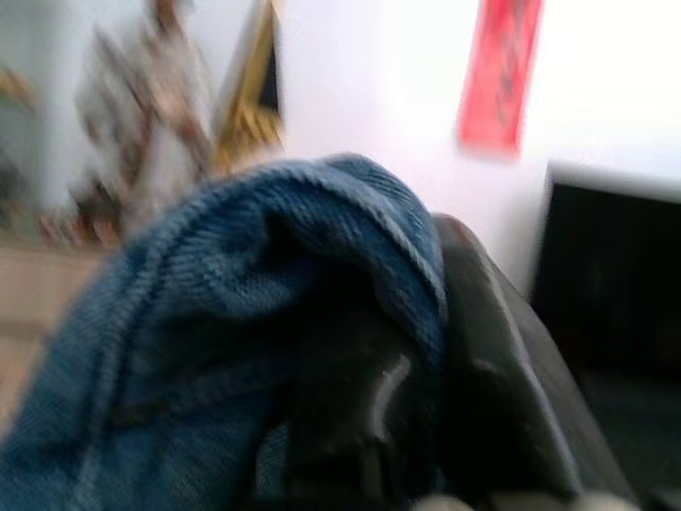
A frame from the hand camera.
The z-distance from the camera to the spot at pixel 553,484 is 7.1 cm.
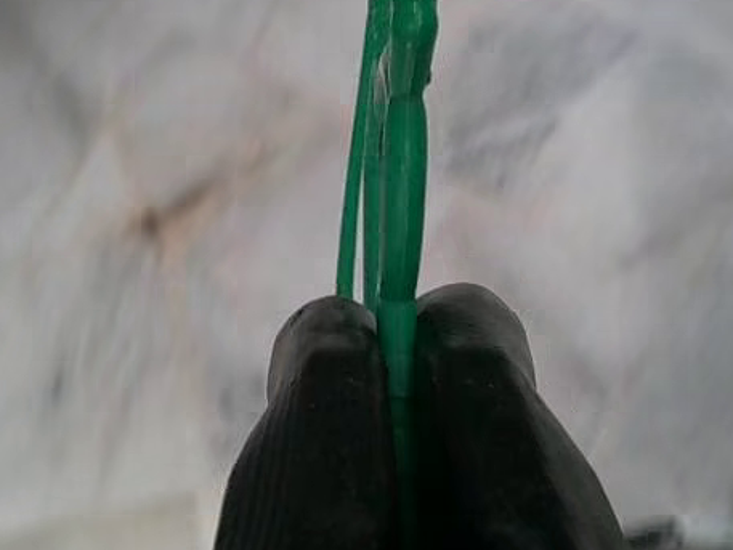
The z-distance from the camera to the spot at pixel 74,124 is 82.1 cm.
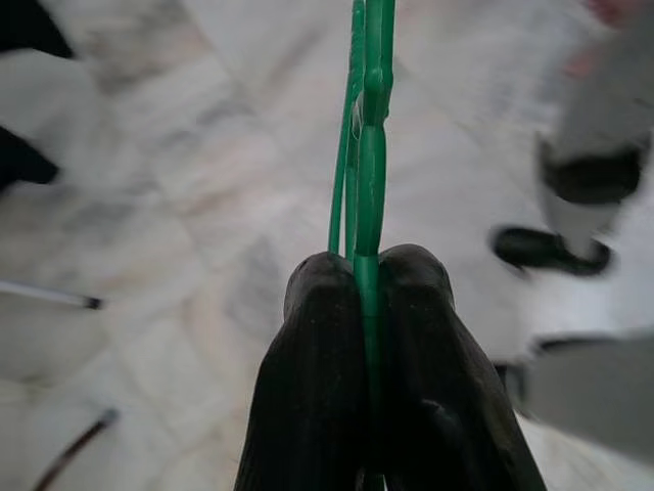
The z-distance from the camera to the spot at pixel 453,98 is 87.2 cm.
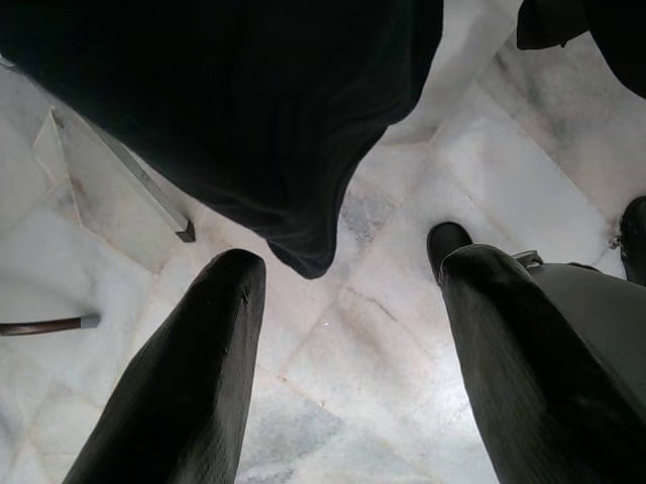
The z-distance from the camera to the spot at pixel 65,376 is 77.2 cm.
